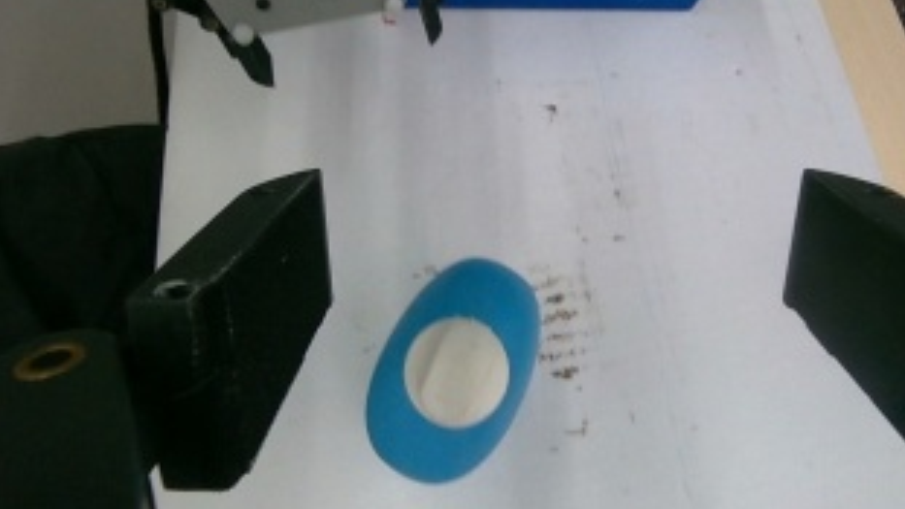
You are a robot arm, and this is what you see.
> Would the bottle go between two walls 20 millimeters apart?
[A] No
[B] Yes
A
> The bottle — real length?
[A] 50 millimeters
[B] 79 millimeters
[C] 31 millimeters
B
